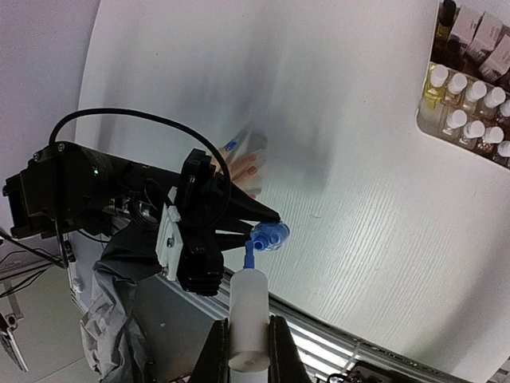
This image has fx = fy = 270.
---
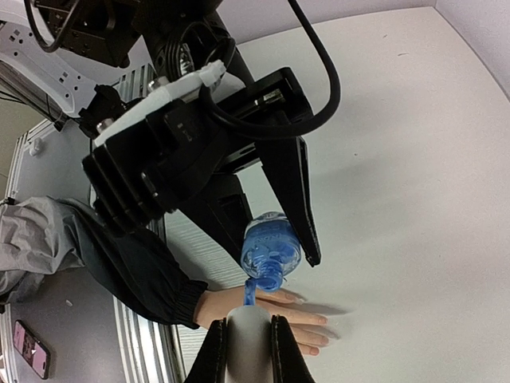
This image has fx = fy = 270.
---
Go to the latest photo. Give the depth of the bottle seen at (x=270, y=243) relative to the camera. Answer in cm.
That's 14.0 cm.

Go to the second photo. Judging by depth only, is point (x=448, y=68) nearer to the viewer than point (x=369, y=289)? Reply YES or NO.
NO

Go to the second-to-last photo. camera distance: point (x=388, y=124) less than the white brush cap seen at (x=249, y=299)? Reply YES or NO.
NO

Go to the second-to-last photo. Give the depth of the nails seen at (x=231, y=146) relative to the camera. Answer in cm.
Estimated at 36.8 cm.

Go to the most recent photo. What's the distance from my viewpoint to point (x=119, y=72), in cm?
Looks like 58.3 cm.

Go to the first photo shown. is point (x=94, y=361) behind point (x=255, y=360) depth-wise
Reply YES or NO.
YES

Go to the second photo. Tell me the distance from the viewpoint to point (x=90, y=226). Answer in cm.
About 42.0 cm.

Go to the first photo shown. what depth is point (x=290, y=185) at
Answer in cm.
37.5 cm or so.

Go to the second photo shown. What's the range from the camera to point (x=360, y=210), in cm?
Close to 37.3 cm.

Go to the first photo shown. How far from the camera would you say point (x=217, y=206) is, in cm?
The camera is 23.6 cm from point (x=217, y=206).

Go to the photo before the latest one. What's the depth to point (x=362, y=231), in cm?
33.1 cm from the camera.

